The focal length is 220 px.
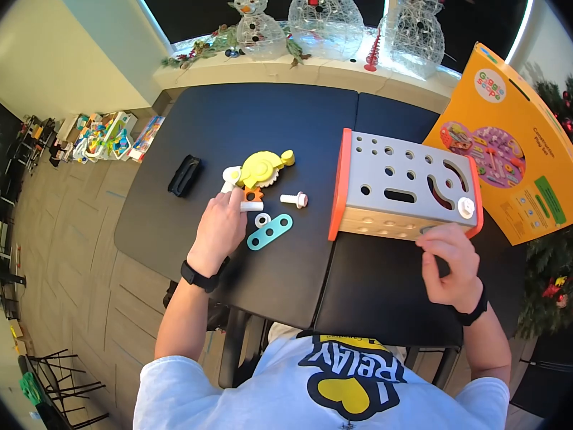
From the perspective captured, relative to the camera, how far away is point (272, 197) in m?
0.471

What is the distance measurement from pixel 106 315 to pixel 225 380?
1593 millimetres

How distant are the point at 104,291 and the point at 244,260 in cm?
173.3

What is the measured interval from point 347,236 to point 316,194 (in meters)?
0.109

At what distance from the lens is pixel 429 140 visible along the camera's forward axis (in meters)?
0.418

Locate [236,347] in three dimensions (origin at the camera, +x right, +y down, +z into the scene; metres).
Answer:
(-0.113, 0.309, 0.438)

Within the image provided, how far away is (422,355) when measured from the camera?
34.20 inches

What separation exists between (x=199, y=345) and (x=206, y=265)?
162mm

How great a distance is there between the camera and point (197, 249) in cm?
34.3

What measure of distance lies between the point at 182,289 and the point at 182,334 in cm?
8.2

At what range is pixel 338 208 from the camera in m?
0.291

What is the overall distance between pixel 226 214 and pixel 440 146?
483 mm

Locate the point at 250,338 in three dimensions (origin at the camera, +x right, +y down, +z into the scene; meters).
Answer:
(-0.111, 0.393, 0.616)

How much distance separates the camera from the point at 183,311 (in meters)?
0.313

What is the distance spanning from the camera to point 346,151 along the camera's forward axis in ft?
0.985

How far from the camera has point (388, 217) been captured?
0.294m

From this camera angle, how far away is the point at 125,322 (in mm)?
1204

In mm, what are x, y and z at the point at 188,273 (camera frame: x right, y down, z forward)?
(-158, 95, 323)
